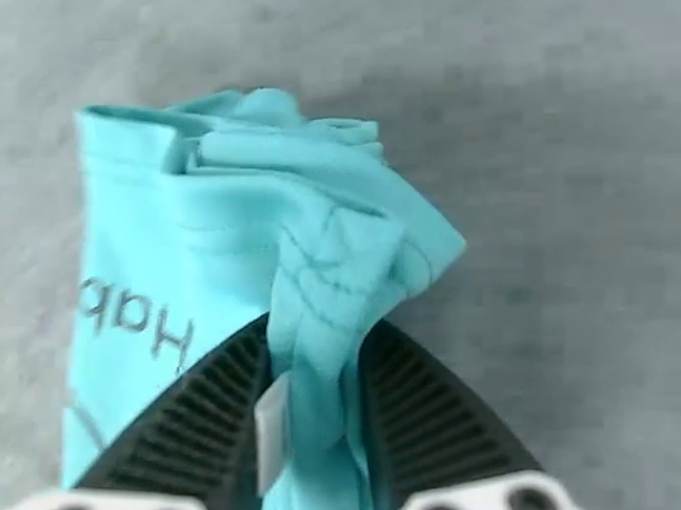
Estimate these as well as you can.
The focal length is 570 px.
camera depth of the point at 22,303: 9.4 inches
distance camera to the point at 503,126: 6.9 inches
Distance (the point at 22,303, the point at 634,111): 9.3 inches
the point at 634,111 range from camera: 6.5 inches
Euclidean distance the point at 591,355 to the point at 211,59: 6.3 inches
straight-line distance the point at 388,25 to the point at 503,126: 1.9 inches
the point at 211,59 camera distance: 8.0 inches
